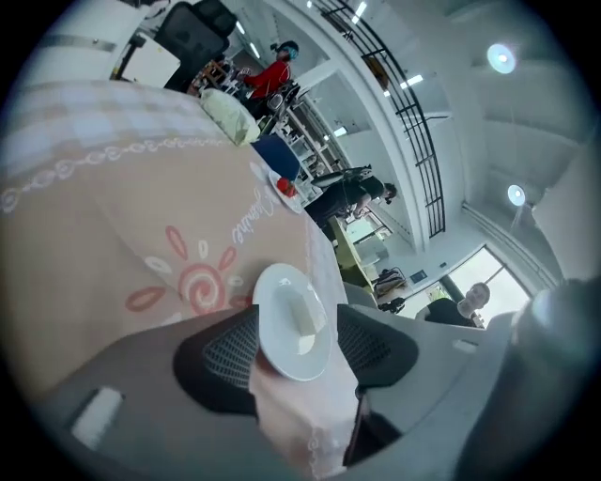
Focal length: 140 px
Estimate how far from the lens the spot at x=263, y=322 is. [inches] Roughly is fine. 5 in
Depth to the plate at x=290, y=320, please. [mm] 162 mm
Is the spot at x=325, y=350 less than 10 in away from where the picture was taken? yes
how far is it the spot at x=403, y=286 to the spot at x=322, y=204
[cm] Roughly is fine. 335 cm
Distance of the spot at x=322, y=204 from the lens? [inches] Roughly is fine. 68 in
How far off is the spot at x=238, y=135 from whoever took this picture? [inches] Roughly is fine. 11 in
